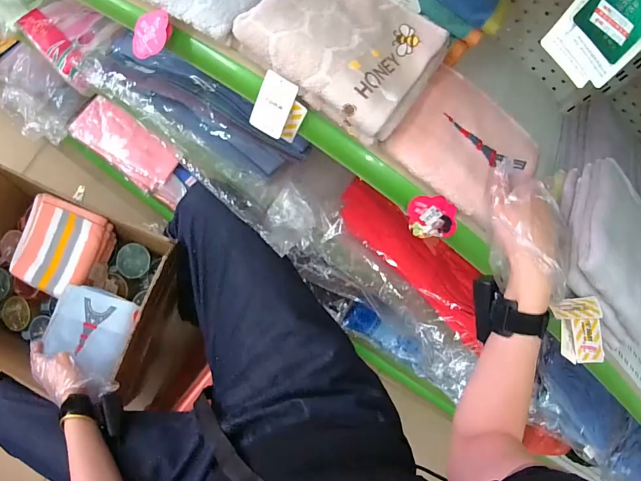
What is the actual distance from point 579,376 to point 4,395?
106.6cm

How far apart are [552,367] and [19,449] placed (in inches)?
36.21

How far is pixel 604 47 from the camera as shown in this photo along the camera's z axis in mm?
157

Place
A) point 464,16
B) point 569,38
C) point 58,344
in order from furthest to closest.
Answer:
1. point 58,344
2. point 464,16
3. point 569,38

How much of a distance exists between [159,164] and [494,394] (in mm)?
767

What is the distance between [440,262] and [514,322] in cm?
30.6

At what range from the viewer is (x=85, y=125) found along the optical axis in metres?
0.79

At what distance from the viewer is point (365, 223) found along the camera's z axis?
2.151 ft

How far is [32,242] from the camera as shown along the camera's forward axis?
666mm

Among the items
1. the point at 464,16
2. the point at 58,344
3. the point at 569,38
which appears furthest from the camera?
the point at 58,344

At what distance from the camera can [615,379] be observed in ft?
1.61

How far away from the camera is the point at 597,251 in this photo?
1.115 ft

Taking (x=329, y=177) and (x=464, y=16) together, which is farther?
(x=329, y=177)

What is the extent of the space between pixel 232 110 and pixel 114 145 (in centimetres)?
38.8

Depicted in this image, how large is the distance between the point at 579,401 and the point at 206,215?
2.756ft

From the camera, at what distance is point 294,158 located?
2.069 feet

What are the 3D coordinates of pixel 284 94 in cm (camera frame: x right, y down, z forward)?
(-3.5, -15.0, 39.5)

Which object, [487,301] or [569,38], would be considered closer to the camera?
[569,38]

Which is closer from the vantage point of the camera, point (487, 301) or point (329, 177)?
point (487, 301)

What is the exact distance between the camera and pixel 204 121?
0.58 m

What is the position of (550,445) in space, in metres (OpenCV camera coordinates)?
(0.618, 0.529, 0.829)

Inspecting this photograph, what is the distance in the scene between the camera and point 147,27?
37.6 centimetres

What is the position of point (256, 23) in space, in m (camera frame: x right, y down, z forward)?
(-0.057, -0.210, 0.346)
